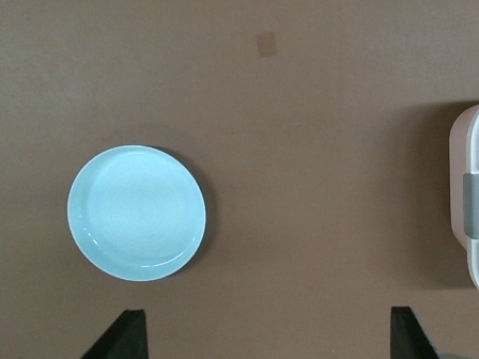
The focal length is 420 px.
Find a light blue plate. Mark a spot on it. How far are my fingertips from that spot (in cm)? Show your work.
Where the fingertips would meet: at (271, 317), depth ≈ 16.4 cm
Light blue plate: at (136, 203), depth ≈ 56.3 cm
Ahead = object depth − fingertip depth = 56.3 − 16.4 = 39.9 cm
Right of the fingertips ≈ -20.9 cm
Down from the fingertips ≈ -0.4 cm
Straight-line distance = √(ahead² + right² + down²) = √(39.9² + (-20.9)² + (-0.4)²) = 45.0 cm
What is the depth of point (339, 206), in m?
0.561
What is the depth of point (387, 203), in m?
0.559
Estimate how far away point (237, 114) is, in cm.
54.8
